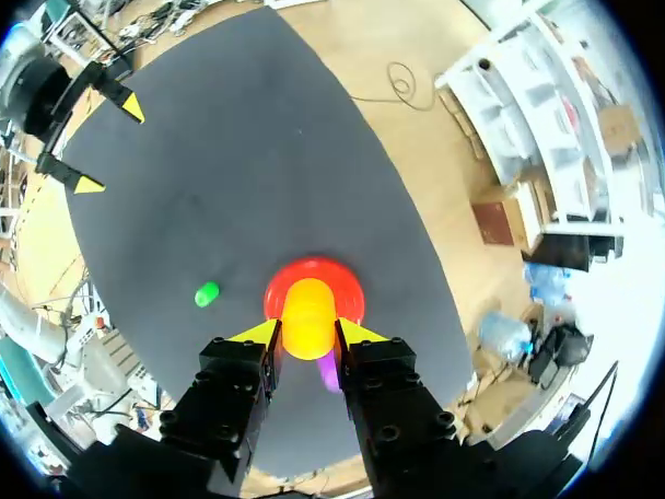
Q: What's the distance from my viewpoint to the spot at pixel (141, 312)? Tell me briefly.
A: The spot at pixel (141, 312) lies at roughly 340 mm from the camera.
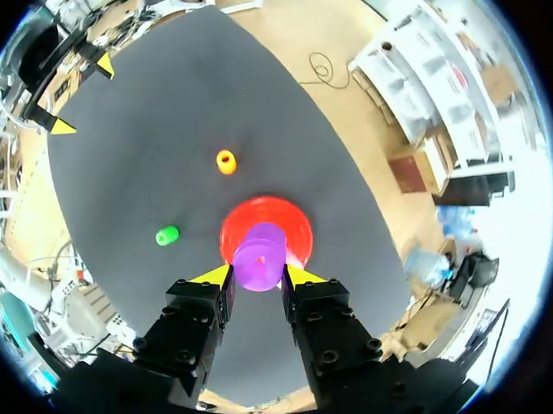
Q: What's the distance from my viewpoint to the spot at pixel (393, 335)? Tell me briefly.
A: The spot at pixel (393, 335) lies at roughly 1045 mm from the camera.
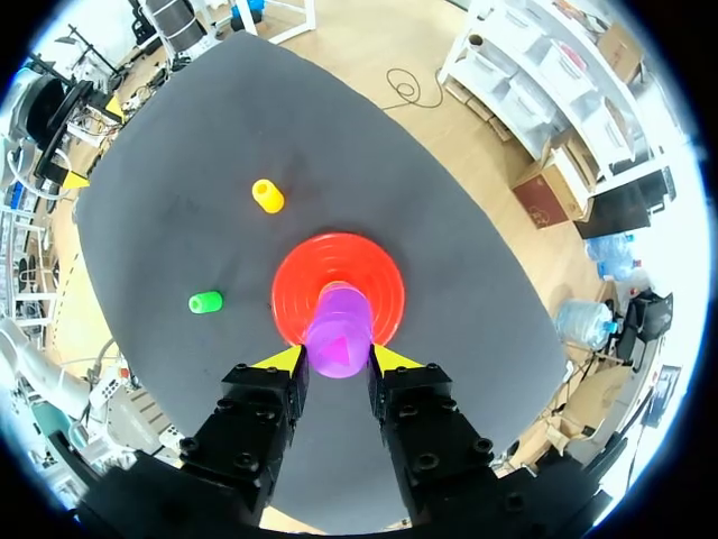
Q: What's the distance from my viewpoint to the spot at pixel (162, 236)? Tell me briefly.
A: The spot at pixel (162, 236) lies at roughly 320 mm from the camera.
